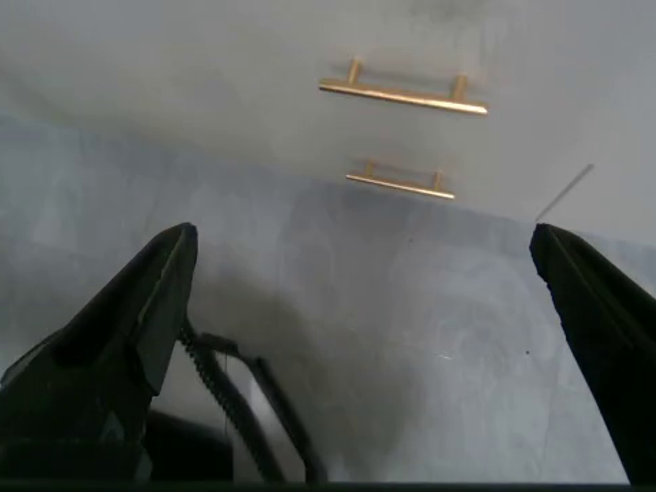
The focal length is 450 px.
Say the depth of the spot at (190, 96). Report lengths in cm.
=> 57.1
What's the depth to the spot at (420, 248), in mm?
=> 787
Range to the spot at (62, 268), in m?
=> 0.886
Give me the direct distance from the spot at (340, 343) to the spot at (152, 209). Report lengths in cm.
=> 45.8
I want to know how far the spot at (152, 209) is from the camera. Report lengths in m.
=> 0.885
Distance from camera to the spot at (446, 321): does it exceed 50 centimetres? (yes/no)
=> yes
